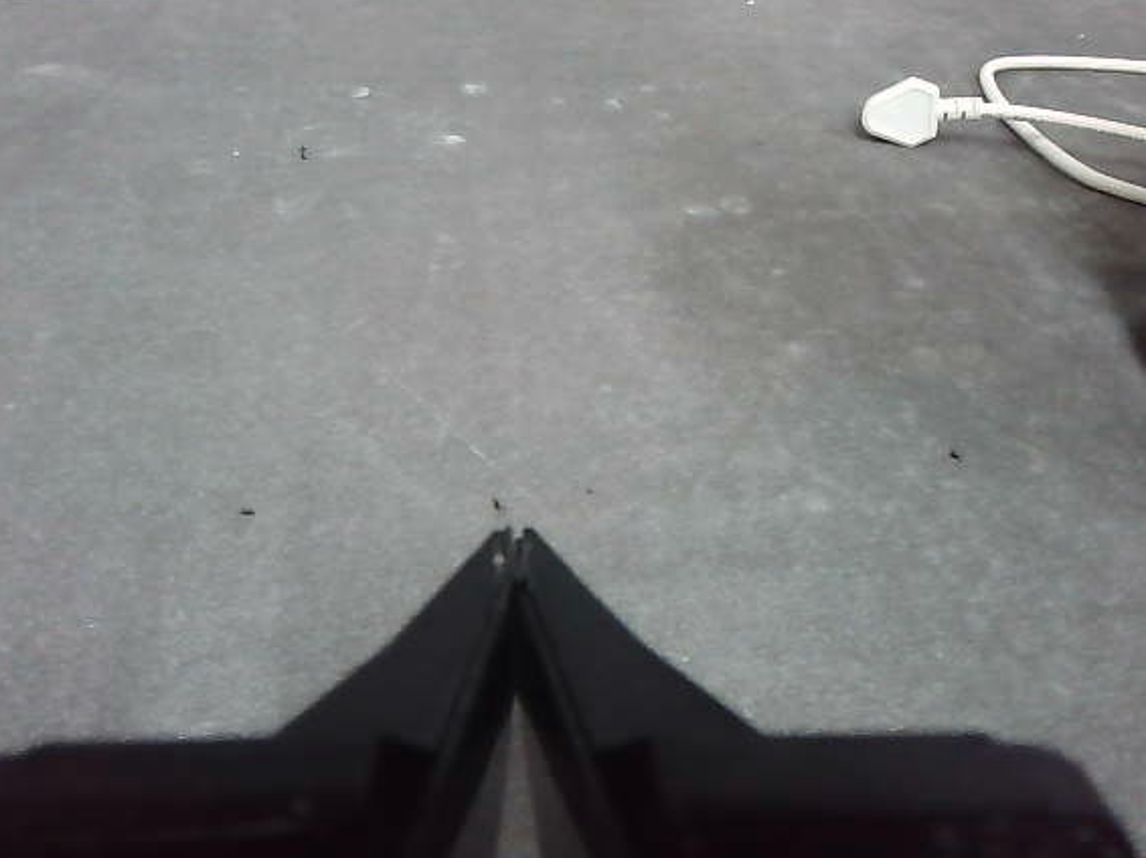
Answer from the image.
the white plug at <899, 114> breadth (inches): 1.4
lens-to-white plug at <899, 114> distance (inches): 18.4
